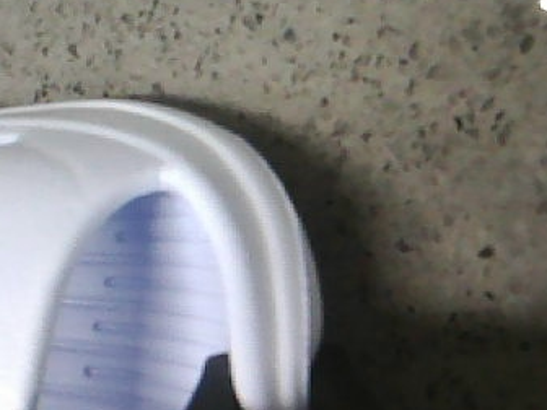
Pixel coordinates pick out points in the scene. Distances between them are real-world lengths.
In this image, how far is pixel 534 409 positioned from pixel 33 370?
0.08 metres

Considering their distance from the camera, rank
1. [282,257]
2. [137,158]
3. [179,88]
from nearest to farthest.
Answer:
[282,257]
[137,158]
[179,88]

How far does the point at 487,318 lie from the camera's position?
128mm

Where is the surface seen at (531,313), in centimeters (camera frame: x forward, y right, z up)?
(12.5, 4.0, -1.7)

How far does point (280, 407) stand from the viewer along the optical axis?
96mm

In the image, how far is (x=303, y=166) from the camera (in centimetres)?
14.8

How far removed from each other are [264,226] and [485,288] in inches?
1.54

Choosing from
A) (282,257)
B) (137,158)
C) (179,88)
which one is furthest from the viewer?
(179,88)

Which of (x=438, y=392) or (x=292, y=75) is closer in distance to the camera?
(x=438, y=392)

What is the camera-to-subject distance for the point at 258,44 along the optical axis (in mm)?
156

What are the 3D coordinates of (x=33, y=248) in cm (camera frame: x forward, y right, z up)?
(13.7, -4.1, -0.7)

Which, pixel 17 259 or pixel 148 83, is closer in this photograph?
pixel 17 259

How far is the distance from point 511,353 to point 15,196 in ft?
0.29

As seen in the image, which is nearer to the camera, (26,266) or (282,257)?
(282,257)

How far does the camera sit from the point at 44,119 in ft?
0.52

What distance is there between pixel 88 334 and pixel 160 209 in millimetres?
27

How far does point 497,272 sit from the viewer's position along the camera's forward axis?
5.05 inches

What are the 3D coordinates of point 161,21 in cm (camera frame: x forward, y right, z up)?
(16.8, -2.4, 3.9)

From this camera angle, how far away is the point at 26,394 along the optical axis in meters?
0.13

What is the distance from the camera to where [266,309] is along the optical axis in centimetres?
10.6

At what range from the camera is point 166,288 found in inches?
5.56

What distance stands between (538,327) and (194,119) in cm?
6.9
